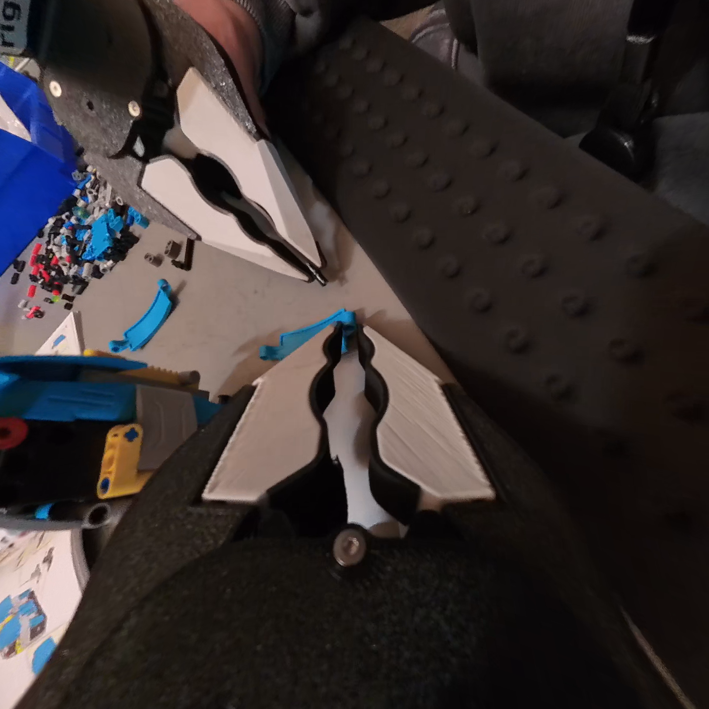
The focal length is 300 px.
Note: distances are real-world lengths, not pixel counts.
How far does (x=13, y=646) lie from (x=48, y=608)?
3.7 cm

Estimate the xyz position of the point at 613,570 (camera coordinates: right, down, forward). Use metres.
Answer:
(0.080, 0.066, 0.091)

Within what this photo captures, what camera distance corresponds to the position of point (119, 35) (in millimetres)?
130

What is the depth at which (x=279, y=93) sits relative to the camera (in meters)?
0.231

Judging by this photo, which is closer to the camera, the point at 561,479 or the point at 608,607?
the point at 608,607

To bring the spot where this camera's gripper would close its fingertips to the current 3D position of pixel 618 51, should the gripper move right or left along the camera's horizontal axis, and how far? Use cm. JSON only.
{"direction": "right", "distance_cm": 10.0}

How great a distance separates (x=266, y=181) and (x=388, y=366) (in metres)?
0.113

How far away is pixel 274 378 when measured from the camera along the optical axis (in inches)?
3.83

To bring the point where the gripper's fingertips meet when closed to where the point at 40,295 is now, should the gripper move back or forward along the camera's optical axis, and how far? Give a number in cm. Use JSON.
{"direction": "forward", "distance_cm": 19.9}

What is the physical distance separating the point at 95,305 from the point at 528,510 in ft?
1.249

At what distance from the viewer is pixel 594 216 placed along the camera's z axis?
0.115 metres

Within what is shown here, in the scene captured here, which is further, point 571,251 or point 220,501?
point 571,251

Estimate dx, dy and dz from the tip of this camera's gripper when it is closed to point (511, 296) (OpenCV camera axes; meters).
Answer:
(0.064, -0.009, -0.032)

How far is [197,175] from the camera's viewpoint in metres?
0.157

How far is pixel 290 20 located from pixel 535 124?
0.187 meters

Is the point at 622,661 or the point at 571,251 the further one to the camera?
the point at 571,251

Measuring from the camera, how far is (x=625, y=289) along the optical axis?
0.105 m

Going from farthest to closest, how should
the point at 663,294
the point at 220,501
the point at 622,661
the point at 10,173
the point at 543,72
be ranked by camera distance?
the point at 10,173
the point at 543,72
the point at 663,294
the point at 220,501
the point at 622,661

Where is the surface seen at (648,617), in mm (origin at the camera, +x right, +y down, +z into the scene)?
(86, 77, 87)

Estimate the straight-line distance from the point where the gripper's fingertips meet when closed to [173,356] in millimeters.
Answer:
158

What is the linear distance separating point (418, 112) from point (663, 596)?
226 mm

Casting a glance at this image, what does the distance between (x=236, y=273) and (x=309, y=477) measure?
0.194 m

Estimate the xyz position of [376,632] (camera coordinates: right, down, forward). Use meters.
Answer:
(0.003, 0.040, 0.042)

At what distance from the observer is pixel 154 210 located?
0.540 ft

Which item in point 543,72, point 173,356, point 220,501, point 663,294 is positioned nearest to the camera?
point 220,501

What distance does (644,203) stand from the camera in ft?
0.360

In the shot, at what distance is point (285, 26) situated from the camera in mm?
201
